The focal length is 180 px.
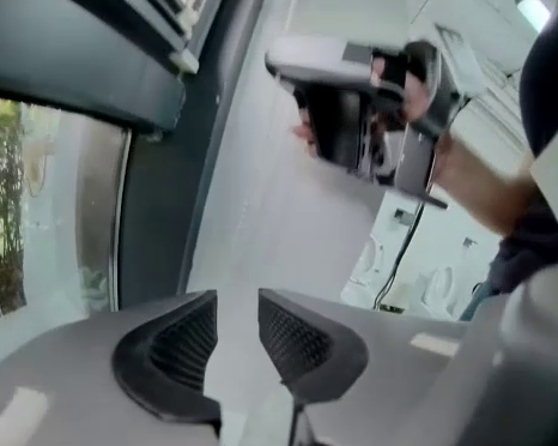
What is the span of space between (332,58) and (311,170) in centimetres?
14.5

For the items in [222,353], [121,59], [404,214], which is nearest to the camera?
[121,59]

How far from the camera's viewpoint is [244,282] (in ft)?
0.918

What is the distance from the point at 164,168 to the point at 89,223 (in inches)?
6.56

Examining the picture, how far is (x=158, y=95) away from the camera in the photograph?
0.138 meters

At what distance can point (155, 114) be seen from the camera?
14.5 centimetres

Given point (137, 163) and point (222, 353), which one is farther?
point (222, 353)

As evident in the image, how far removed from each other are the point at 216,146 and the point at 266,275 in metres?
0.201

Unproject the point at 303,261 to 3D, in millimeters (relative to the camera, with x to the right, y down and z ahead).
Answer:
(36, 57, 267)

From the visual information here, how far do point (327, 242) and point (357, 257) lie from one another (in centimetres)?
5.0

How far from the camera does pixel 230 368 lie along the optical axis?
34.4 centimetres

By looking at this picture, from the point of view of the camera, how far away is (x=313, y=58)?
3.83 inches

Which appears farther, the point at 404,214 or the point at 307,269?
the point at 404,214

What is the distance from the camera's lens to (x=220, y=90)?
0.175 m

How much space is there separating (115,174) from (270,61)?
0.263 m

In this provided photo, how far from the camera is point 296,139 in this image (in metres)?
0.224

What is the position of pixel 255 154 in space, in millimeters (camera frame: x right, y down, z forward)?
(-29, -92, 229)

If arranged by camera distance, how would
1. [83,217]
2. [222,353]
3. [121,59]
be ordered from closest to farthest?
1. [121,59]
2. [83,217]
3. [222,353]

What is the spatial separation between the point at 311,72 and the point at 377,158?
3.33 inches

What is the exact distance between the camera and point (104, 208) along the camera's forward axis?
0.203m

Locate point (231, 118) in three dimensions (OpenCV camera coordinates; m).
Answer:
(-0.061, -0.144, 0.215)

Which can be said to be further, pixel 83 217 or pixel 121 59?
pixel 83 217

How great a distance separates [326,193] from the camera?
240mm
